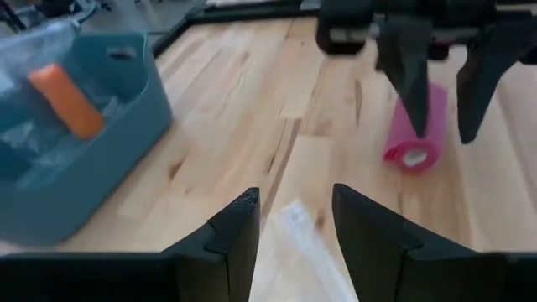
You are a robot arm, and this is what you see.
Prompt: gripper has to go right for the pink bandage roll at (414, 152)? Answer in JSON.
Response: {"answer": true}

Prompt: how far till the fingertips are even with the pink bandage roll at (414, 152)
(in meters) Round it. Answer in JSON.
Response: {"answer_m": 0.15}

